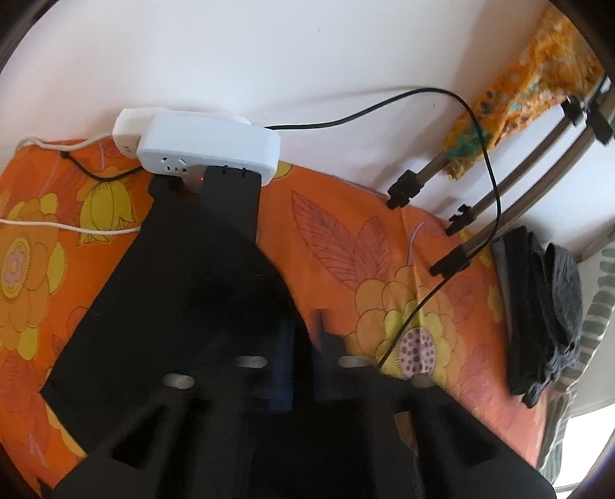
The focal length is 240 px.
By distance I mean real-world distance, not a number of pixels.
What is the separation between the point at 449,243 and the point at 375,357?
0.198 m

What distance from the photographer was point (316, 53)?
0.127 metres

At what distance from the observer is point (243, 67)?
0.451ft

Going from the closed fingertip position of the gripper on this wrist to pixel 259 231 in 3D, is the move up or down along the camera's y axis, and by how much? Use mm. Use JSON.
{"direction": "up", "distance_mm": 54}

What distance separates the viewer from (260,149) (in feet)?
0.445

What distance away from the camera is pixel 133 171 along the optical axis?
0.168m

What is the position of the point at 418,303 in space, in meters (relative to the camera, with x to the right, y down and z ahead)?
(0.113, 0.047, 0.211)

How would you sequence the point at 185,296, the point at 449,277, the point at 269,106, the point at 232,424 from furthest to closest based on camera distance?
1. the point at 449,277
2. the point at 269,106
3. the point at 185,296
4. the point at 232,424

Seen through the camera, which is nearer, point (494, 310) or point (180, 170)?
point (180, 170)

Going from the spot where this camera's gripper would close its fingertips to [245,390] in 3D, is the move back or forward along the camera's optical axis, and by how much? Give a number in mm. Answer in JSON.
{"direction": "back", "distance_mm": 64}

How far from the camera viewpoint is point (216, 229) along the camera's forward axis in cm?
13.1

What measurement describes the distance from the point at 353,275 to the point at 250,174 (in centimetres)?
11.7

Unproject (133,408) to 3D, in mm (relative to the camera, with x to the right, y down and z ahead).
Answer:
(-57, 51, 52)

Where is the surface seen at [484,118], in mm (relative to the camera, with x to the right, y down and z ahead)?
(152, -115, 129)

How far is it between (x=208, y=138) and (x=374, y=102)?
13.5 centimetres

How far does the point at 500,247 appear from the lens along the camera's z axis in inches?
12.06

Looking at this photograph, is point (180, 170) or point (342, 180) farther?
point (342, 180)

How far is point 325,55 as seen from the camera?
12.8 cm

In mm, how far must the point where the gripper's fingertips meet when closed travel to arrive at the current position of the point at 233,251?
54

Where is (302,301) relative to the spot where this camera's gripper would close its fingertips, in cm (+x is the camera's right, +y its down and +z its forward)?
(0.0, -0.1, 4.4)

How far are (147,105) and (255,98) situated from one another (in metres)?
0.108

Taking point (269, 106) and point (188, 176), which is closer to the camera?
point (188, 176)

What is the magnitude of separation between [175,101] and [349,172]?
19.0 cm

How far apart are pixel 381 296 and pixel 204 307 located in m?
0.149

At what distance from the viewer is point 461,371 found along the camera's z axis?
197 mm

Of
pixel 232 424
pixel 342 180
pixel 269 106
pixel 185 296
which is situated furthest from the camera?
pixel 342 180

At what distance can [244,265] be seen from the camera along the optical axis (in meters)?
0.131
